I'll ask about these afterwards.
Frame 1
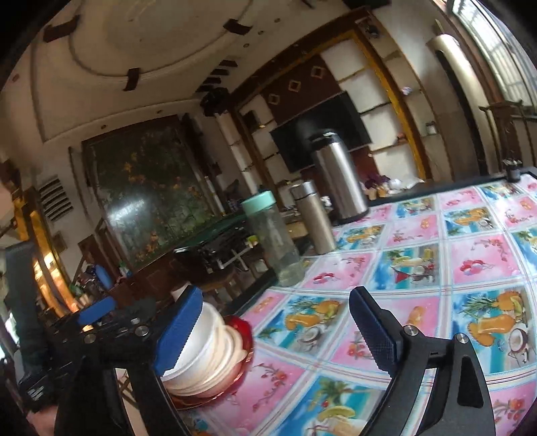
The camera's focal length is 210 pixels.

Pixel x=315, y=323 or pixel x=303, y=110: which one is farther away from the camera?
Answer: pixel x=303, y=110
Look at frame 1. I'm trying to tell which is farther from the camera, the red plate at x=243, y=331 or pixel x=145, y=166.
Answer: pixel x=145, y=166
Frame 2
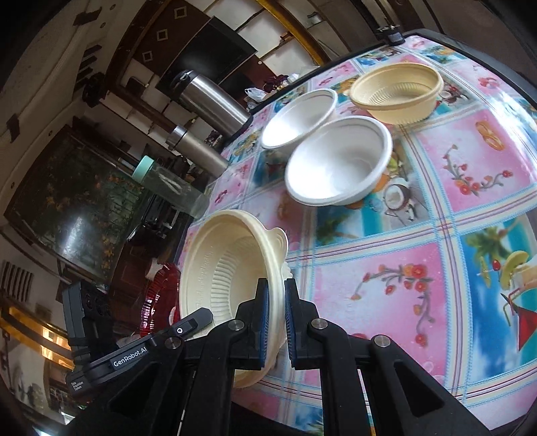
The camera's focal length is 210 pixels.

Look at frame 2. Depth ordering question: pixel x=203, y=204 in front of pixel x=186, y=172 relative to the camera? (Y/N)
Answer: Y
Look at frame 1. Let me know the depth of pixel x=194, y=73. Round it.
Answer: 2.2m
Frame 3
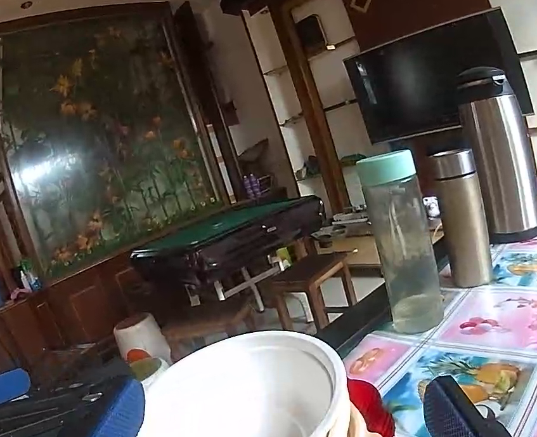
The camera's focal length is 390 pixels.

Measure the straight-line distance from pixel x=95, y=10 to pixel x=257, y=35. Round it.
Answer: 1.5m
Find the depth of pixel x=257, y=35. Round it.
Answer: 3.2m
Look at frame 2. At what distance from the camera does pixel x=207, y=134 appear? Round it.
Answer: 2.8m
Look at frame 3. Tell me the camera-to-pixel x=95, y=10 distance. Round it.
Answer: 2.9m
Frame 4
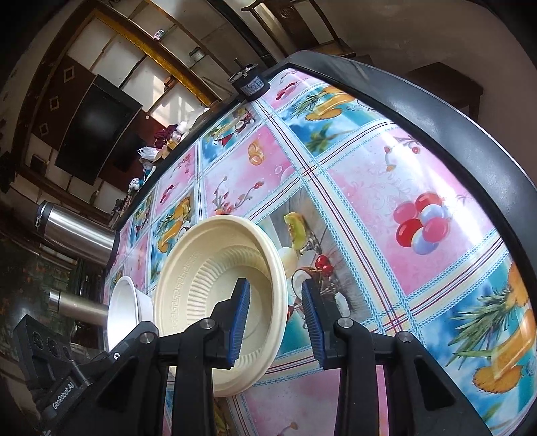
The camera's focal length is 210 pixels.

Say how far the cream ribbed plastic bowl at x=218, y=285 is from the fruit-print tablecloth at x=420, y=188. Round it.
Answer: 0.2m
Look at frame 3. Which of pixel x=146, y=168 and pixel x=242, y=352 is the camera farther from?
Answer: pixel x=146, y=168
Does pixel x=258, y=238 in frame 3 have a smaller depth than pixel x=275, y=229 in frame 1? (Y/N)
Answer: N
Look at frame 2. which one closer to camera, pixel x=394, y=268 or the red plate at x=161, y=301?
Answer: pixel x=394, y=268
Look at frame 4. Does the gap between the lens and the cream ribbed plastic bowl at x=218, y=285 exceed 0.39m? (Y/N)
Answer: N
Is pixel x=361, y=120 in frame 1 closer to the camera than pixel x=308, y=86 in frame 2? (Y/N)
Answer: N
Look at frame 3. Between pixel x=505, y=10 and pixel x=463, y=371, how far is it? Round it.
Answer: 2.5m
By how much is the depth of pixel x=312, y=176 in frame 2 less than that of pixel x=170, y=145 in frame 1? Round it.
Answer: 2.8m
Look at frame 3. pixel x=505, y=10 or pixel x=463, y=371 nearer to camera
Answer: pixel x=463, y=371
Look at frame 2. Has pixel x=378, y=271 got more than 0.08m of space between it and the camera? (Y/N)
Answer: Y
